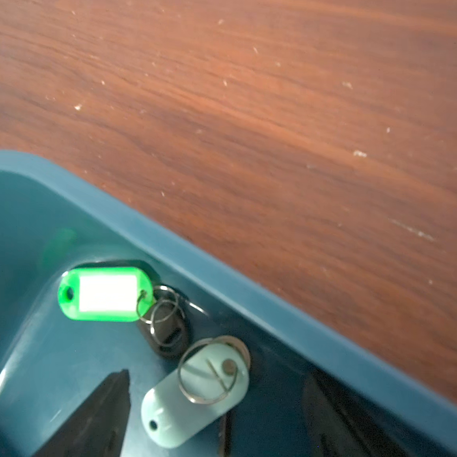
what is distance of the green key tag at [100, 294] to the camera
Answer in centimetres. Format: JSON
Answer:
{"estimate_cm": 11.3}
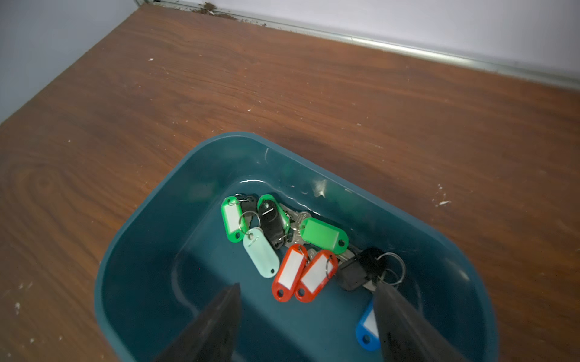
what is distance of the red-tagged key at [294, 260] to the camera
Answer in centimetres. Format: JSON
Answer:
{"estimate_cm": 18.9}
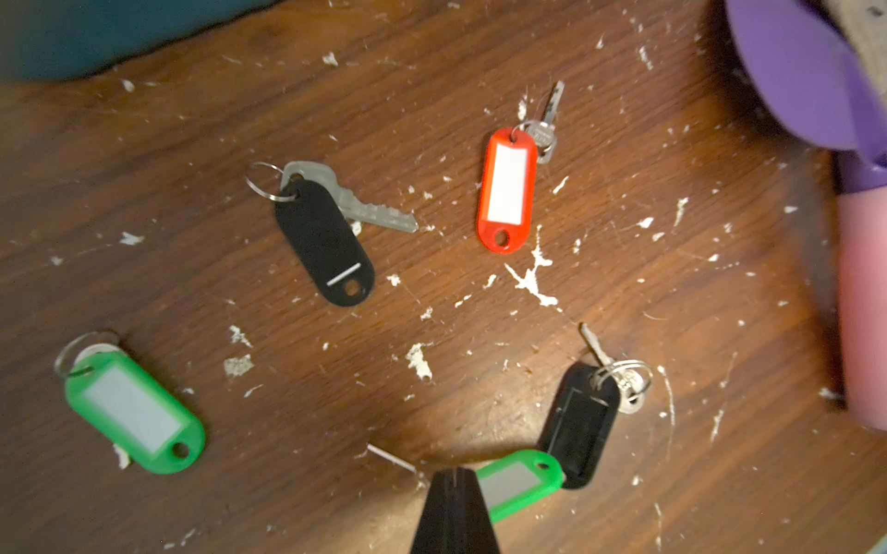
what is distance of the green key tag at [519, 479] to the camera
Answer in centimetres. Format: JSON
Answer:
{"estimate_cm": 11.7}
